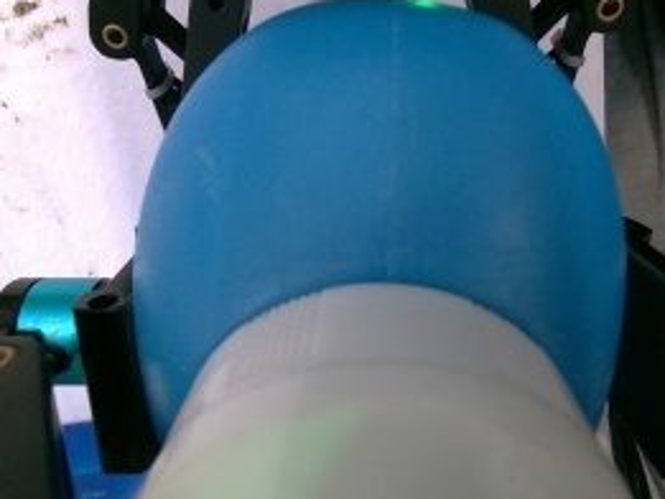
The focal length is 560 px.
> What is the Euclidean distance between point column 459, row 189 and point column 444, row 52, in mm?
roughly 21 mm
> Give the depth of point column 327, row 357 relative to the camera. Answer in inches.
Estimated at 2.5 in.
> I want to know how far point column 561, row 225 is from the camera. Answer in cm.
Point column 561, row 225 sits about 8.1 cm away.
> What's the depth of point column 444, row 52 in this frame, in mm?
Around 80 mm.
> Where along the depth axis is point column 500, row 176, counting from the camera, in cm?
Somewhere near 7.8 cm.
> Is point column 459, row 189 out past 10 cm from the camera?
nope
